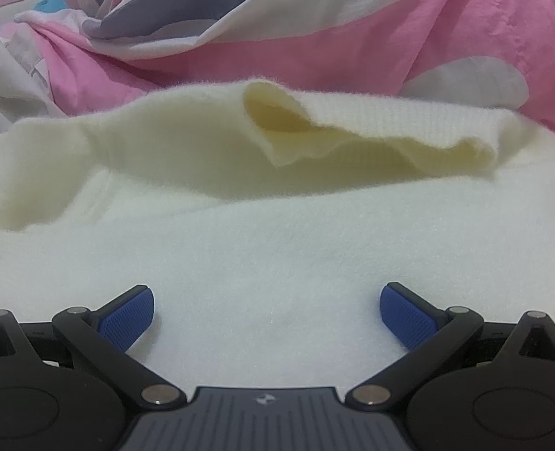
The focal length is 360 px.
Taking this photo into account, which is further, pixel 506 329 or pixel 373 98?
pixel 373 98

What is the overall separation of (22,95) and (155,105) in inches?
5.95

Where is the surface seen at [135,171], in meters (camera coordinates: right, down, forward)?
(-0.110, -0.042, 0.260)

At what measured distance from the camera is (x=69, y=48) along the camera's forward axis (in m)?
0.27

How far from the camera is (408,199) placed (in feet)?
0.52

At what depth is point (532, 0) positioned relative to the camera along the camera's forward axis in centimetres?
16.9

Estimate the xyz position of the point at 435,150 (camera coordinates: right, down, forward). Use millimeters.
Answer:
(86, -40, 177)

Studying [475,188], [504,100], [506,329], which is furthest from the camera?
[504,100]

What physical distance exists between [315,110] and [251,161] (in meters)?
0.05

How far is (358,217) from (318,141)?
0.171 ft

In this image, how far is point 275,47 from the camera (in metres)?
0.21

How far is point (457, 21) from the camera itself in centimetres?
17.7

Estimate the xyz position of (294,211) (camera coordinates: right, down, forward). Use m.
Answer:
(0.008, -0.007, 0.165)

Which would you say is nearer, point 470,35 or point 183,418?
point 183,418

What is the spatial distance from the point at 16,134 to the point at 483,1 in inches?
14.94

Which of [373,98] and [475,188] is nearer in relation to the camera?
[475,188]

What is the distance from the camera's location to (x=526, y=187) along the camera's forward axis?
0.497 ft

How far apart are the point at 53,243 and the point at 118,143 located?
0.10 m

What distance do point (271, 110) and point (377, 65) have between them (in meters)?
0.08

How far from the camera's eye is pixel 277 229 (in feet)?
0.53

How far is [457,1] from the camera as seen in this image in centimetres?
17.3

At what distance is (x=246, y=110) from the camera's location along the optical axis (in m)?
0.17

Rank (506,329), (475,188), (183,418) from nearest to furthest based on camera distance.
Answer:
(183,418), (506,329), (475,188)
